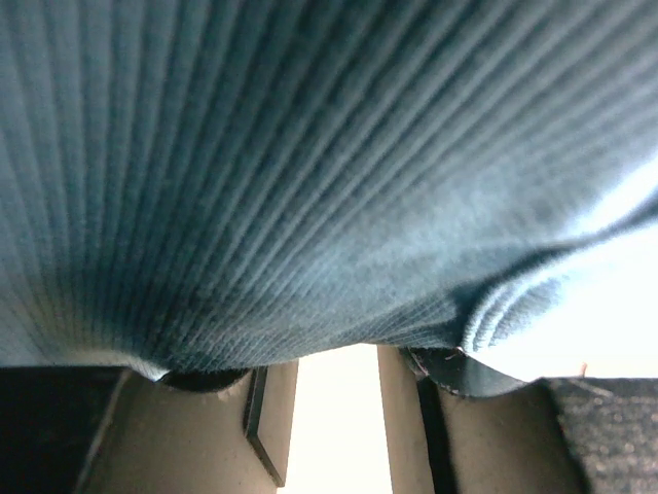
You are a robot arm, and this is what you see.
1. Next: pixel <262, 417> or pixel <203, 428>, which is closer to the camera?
pixel <203, 428>
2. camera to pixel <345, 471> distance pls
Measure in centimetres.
33.9
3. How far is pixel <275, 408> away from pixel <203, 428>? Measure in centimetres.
3.8
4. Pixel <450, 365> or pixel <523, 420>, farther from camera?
pixel <450, 365>
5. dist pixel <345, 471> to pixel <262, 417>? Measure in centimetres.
31.1
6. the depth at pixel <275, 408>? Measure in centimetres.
8.7
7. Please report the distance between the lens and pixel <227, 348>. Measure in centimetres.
7.6
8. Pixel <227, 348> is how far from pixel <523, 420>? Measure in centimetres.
5.6
